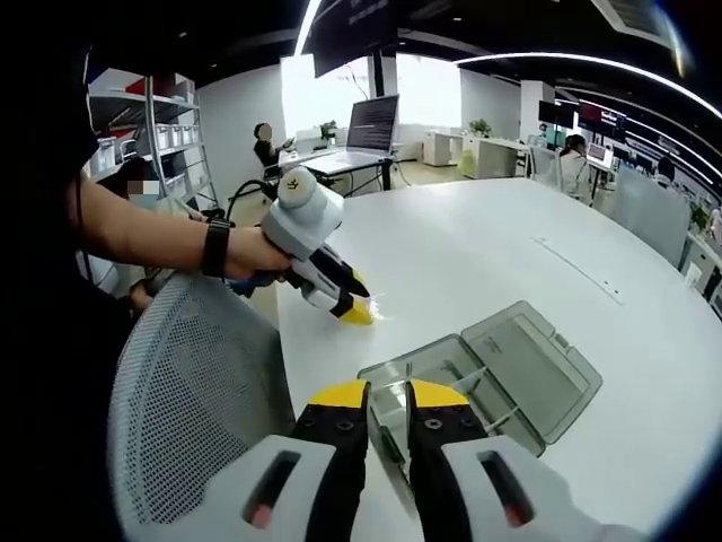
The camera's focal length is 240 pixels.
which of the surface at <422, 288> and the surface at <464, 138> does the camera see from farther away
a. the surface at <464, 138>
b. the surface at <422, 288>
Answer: a.
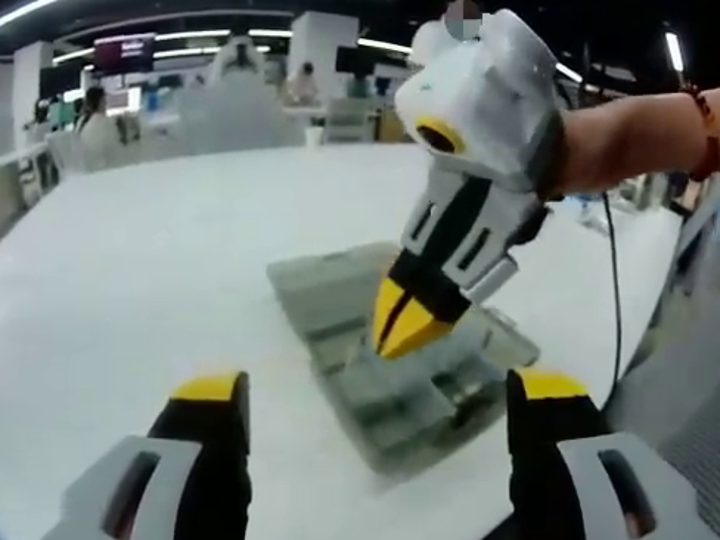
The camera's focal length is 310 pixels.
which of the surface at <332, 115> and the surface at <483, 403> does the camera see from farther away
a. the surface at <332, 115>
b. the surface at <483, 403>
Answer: a.
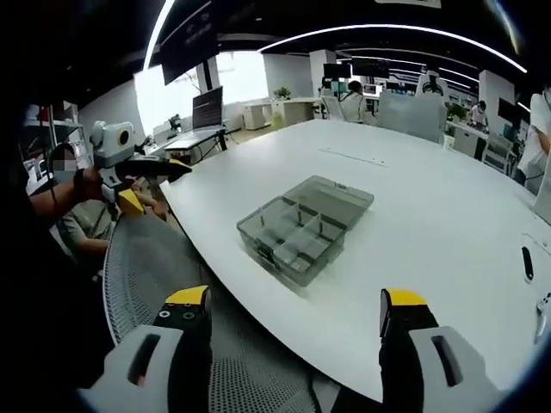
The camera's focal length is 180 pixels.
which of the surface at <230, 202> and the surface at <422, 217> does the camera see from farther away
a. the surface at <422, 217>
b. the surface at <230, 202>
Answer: b.
